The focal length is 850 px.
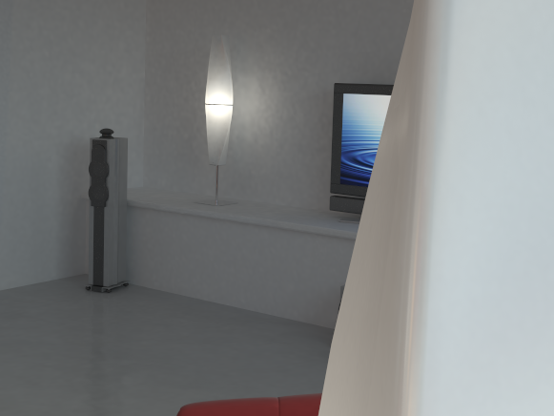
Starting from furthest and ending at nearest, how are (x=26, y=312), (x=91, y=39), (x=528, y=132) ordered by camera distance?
1. (x=91, y=39)
2. (x=26, y=312)
3. (x=528, y=132)

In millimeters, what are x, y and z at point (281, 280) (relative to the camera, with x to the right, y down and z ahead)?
(34, 483, 5659)

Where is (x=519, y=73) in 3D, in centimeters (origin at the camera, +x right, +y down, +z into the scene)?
(8, -5, 28)

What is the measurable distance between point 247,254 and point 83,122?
184 centimetres

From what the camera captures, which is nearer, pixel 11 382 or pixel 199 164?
pixel 11 382

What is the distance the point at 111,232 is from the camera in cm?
623

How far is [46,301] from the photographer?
5974 mm

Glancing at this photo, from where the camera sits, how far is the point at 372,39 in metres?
5.75

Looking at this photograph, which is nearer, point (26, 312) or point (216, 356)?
point (216, 356)

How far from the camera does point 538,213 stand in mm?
280

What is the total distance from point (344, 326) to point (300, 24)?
5.84 metres

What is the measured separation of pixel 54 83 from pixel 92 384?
283cm

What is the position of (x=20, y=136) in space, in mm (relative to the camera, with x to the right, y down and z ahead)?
(-1845, -517, 6244)

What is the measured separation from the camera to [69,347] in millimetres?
4969

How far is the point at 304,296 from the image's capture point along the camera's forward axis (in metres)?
5.56

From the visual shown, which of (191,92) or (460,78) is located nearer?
(460,78)

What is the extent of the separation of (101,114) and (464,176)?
6.72m

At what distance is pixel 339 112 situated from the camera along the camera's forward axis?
18.6 feet

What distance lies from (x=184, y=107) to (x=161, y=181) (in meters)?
0.67

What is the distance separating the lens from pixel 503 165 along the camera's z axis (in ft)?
0.92

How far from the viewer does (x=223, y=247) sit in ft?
19.5

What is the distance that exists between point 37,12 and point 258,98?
5.62 ft

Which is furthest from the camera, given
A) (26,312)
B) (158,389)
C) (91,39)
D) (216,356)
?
(91,39)
